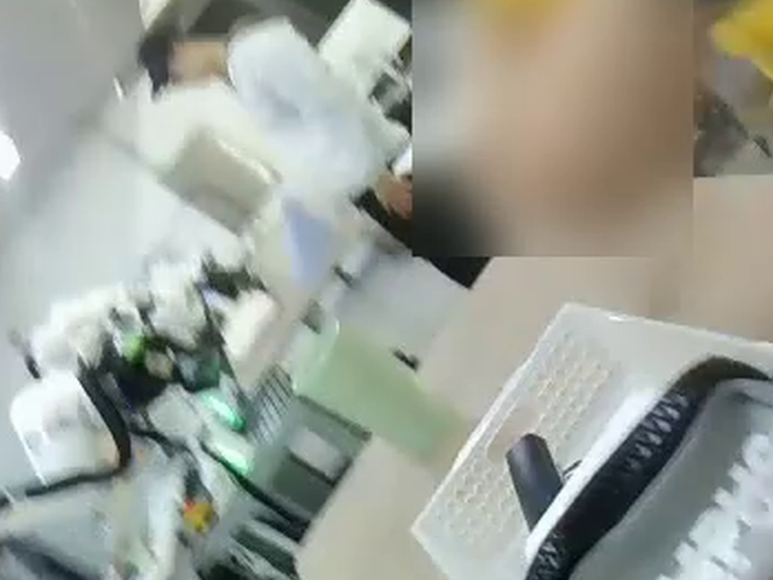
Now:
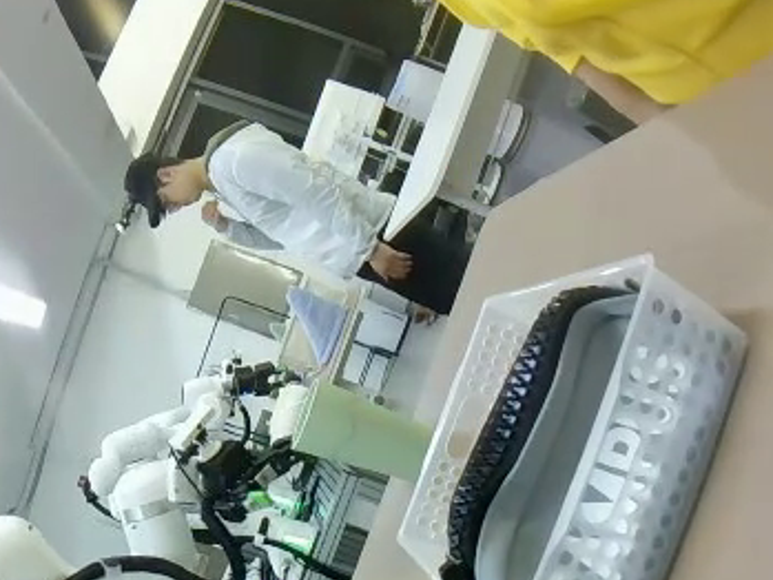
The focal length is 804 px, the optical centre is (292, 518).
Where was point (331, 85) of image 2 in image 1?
out of view
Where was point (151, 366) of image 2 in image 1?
[109, 237]
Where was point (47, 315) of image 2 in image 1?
[19, 167]
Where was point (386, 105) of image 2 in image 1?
[410, 37]
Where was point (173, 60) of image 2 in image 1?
out of view
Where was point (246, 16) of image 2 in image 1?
out of view
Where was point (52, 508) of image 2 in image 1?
out of view
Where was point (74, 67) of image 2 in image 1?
out of view
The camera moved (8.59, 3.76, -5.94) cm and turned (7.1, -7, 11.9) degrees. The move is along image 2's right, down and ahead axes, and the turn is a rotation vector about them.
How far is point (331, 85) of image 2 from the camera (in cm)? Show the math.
In image 1: out of view, so can't triangulate
Depth ≈ 400.8 cm
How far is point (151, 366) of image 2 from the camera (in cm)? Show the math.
In image 1: (109, 237)
Lens distortion: too large to triangulate
Depth ≈ 523.3 cm
